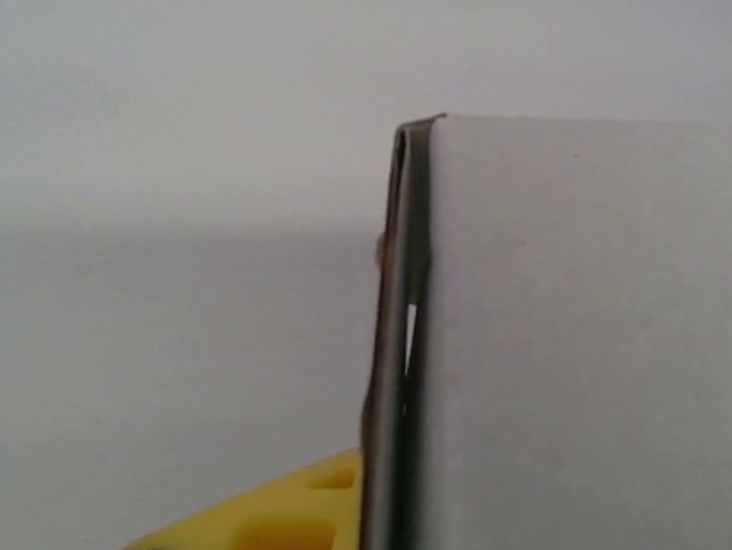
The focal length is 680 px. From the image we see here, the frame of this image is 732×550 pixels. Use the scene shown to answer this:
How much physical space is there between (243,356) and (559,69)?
278mm

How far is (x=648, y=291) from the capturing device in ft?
0.196

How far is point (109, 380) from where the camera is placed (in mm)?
228

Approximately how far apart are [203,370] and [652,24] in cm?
41.2

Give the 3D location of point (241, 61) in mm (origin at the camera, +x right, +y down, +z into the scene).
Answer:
(-63, -109, 340)

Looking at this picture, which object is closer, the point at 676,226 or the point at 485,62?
the point at 676,226

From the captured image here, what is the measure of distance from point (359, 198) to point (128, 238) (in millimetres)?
99

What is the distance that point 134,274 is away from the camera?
25.3cm

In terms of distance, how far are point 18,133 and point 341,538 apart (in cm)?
26.6

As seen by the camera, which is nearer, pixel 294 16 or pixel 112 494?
pixel 112 494

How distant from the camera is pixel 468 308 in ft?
0.192

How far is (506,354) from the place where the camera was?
2.16 inches

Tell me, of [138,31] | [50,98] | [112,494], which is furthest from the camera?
[138,31]

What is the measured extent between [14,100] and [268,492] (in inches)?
10.71

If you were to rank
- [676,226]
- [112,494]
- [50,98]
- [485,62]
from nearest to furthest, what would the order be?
[676,226], [112,494], [50,98], [485,62]

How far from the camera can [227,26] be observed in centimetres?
35.4

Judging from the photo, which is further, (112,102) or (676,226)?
(112,102)

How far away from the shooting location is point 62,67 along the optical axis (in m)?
0.308

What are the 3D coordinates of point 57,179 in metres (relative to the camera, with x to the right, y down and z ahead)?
(-0.122, -0.038, 0.271)

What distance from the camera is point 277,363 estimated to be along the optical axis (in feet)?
0.804

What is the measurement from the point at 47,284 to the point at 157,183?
62mm

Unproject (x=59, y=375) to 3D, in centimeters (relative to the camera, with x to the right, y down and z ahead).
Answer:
(-9.9, 3.2, 22.5)

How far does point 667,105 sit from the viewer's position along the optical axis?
409 millimetres
